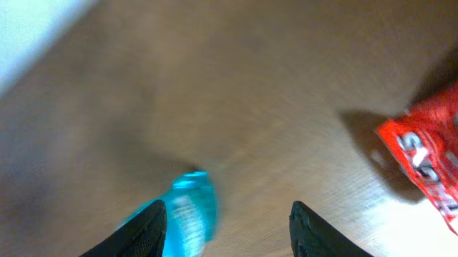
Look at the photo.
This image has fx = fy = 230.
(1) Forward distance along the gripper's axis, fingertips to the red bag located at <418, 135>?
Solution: 13.1cm
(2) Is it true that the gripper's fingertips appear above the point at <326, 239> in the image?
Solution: Yes
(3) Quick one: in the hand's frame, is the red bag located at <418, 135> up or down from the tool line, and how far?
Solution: Down: 2.9cm
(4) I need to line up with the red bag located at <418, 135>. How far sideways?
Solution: Right: 18.7cm
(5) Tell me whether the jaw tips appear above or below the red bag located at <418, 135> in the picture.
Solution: Below
